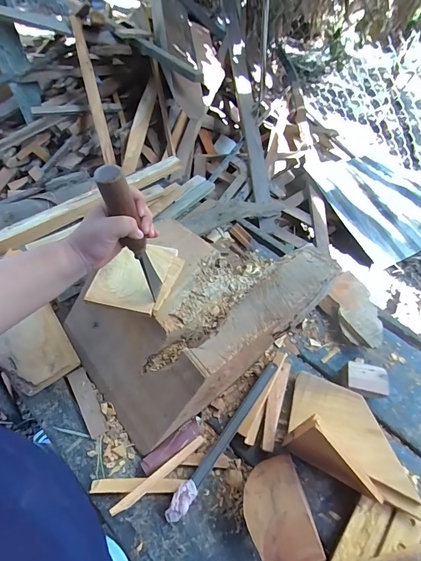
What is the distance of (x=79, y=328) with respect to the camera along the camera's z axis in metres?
0.68

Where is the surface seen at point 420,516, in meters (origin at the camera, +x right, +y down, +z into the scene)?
(0.315, 0.355, 0.519)

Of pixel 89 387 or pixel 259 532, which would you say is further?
pixel 89 387

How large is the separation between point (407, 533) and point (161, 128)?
1.75m

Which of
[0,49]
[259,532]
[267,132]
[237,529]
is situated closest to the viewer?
[259,532]

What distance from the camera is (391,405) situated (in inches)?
26.23

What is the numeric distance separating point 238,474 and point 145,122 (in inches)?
58.99

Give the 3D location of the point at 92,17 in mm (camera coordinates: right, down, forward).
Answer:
(-465, -1037, 1359)

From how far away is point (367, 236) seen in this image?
1.58 m

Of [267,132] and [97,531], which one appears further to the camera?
[267,132]

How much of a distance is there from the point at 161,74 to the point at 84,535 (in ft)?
5.43

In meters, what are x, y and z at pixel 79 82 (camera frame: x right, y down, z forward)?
(-0.628, -0.950, 1.653)

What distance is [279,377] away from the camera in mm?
667

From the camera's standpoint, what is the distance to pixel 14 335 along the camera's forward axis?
0.70 m

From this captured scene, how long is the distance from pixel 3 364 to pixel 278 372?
0.52 metres

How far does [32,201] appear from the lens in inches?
61.11

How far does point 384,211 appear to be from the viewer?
1.64m

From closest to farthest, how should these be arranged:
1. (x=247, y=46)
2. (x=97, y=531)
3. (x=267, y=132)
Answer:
(x=97, y=531)
(x=247, y=46)
(x=267, y=132)

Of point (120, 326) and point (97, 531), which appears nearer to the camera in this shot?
point (97, 531)

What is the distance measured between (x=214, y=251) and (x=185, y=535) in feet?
1.57

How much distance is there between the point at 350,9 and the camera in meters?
1.78

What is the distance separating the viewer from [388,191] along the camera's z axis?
5.595 ft

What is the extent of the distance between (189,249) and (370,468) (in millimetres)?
479
